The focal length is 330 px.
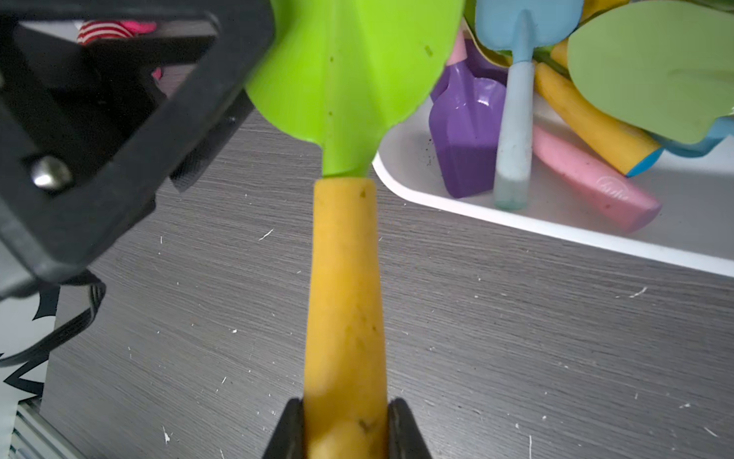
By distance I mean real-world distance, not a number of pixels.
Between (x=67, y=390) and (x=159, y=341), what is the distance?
0.259 meters

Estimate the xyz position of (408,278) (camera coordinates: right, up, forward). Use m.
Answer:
(0.038, -0.043, 0.320)

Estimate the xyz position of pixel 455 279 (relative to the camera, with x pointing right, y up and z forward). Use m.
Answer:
(0.077, -0.042, 0.302)

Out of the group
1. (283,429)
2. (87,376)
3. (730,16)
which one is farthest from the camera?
(87,376)

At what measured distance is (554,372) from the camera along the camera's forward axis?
268 millimetres

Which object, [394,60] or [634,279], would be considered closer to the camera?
[394,60]

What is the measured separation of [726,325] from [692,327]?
0.017 meters

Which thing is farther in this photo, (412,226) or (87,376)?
(87,376)

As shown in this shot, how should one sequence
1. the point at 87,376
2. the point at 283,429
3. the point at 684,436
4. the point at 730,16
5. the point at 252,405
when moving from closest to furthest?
1. the point at 283,429
2. the point at 730,16
3. the point at 684,436
4. the point at 252,405
5. the point at 87,376

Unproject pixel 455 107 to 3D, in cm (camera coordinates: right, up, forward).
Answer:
(7.2, 9.5, 27.9)

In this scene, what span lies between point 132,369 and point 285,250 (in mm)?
318

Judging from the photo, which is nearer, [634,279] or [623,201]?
[623,201]

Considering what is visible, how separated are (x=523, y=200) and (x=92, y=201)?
0.808 feet

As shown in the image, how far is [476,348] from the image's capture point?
29.2 centimetres

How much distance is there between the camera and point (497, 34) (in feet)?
0.852

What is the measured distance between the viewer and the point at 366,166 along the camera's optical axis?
0.089 metres

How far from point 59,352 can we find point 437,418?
2.166 ft

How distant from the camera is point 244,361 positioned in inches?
15.43

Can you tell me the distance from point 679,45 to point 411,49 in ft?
0.752

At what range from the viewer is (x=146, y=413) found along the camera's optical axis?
0.454 meters

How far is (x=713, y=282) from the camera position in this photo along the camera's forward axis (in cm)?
23.5

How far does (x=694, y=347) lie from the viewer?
0.778 feet

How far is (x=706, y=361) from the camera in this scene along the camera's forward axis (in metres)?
0.234
